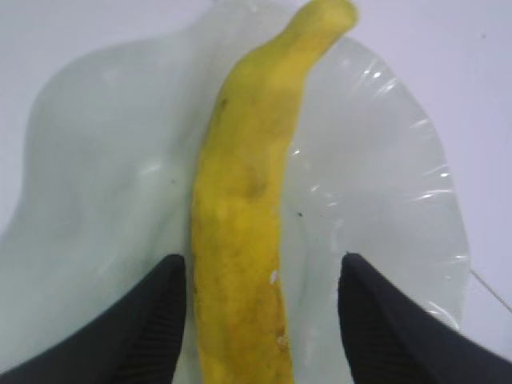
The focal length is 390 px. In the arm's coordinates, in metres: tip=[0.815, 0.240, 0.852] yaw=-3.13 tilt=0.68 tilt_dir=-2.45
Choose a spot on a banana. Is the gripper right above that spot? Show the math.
Banana: pixel (242, 335)
Going straight down, the gripper lands at: (206, 263)
Gap right in the image ≈ 0.013 m
Gap up in the image ≈ -0.028 m
Image right, in the arm's axes = (cos(yaw), sin(yaw)) = (cos(-3.13), sin(-3.13)) = (-1.000, -0.012)
Image up, in the arm's axes = (-sin(yaw), cos(yaw)) = (0.012, -1.000)
Move = gap right * image right + gap up * image up = 0.013 * (-1.000, -0.012) + (-0.028) * (0.012, -1.000) = (-0.013, 0.028) m
New position = tip + move = (0.815, 0.240) + (-0.013, 0.028) = (0.802, 0.268) m
Distance to move = sqrt((-0.013)^2 + 0.028^2) = 0.031 m
Lined up (within 0.02 m)? 0.031 >= 0.02, so no
